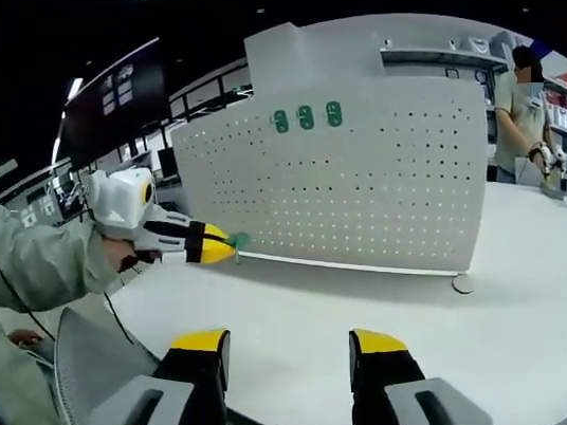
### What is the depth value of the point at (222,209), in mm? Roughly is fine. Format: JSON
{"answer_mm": 560}

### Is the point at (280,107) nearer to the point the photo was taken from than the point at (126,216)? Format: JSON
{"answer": false}

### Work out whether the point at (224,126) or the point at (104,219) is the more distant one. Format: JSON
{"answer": "point at (224,126)"}

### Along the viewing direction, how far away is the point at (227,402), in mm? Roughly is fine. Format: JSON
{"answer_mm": 214}

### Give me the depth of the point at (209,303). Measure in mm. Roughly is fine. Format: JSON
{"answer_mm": 422}

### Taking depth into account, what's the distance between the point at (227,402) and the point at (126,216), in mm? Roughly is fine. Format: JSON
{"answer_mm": 269}

